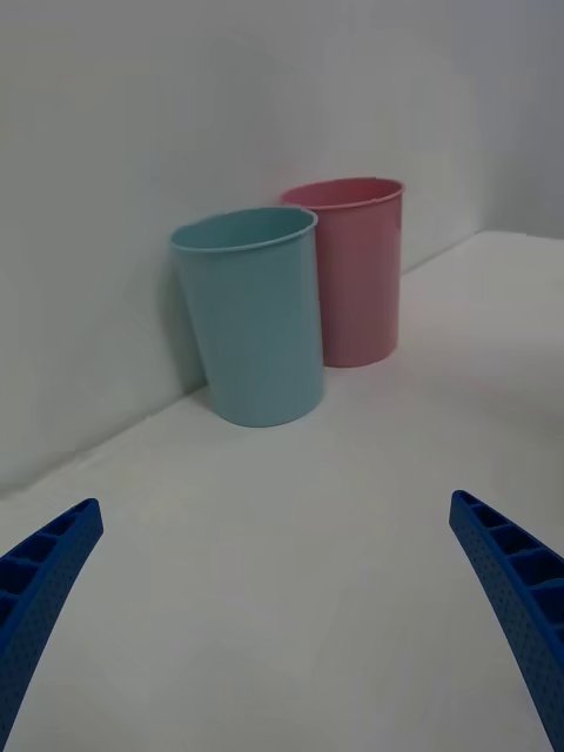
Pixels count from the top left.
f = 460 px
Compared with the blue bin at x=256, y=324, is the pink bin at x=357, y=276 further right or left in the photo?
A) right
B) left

A) right

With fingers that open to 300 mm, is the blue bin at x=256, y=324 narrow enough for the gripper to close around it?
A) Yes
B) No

A) Yes

